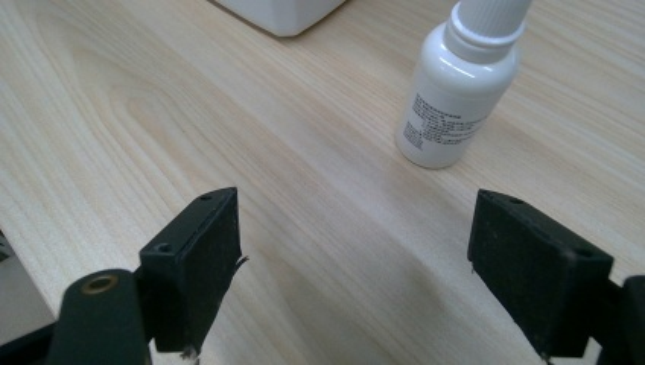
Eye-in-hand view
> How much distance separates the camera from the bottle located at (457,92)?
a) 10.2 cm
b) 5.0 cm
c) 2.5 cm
a
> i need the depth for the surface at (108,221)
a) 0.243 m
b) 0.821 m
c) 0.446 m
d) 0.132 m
d
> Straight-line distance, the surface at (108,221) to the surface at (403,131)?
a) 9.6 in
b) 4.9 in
b
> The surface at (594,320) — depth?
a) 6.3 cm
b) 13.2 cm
a
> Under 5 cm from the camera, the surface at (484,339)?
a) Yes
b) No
b
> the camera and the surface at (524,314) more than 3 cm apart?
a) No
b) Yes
b
